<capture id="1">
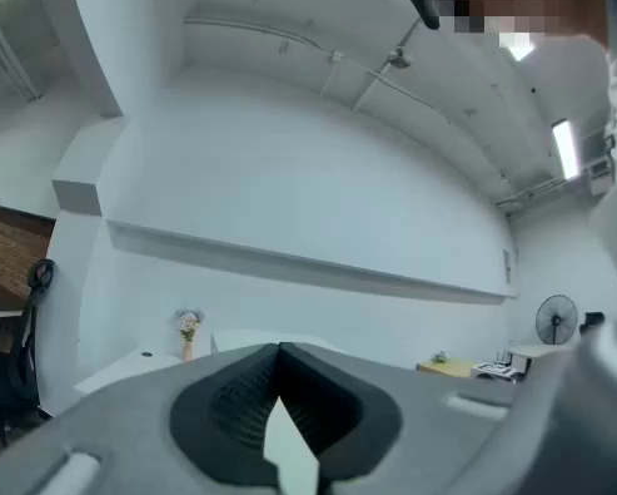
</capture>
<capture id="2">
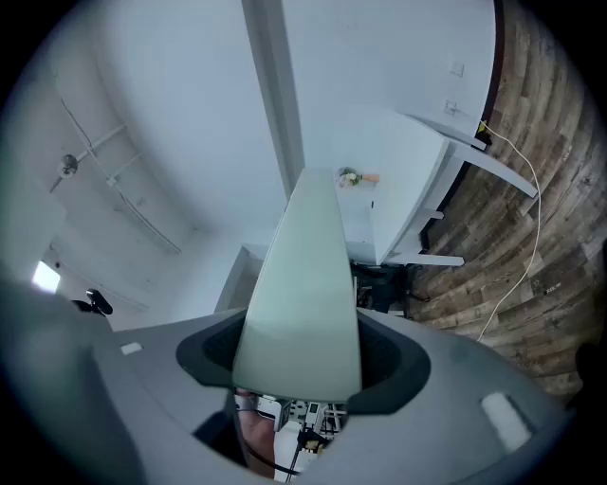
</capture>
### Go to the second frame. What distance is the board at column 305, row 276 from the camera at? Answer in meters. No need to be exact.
Roughly 0.1 metres.

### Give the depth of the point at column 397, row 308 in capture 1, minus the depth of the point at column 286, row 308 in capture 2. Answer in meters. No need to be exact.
1.5 metres.

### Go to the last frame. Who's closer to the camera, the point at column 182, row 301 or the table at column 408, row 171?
The table at column 408, row 171.

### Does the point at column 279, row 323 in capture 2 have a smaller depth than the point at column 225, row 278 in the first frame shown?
Yes.

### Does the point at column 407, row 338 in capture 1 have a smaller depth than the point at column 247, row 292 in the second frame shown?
Yes.

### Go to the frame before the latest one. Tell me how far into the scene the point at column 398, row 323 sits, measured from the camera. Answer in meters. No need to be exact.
Roughly 1.5 metres.

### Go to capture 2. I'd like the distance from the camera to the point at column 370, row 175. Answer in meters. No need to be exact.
Roughly 1.0 metres.

